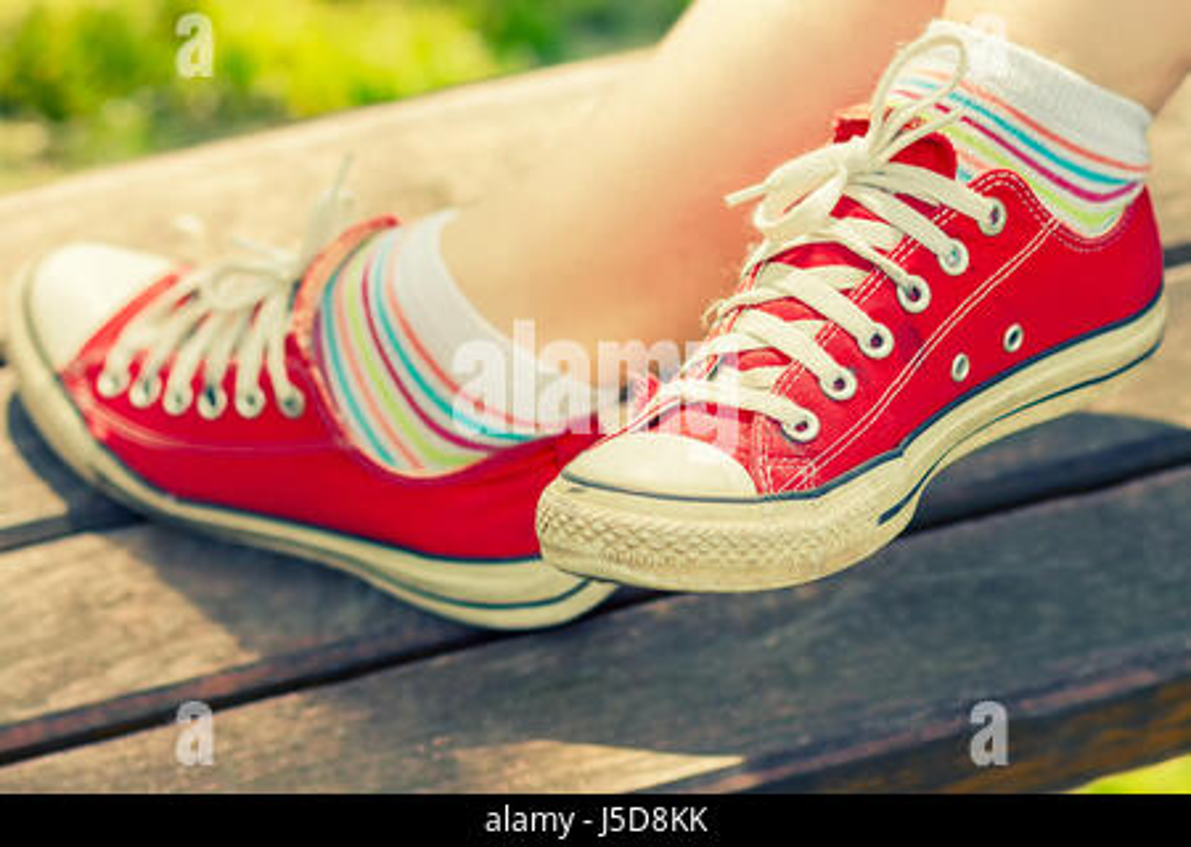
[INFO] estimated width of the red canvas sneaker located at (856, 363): 11.2 cm
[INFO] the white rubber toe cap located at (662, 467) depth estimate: 66.0 cm
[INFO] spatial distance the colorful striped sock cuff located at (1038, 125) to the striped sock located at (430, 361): 23.1 cm
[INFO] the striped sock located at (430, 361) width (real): 9.1 cm
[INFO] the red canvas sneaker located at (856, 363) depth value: 68.8 cm
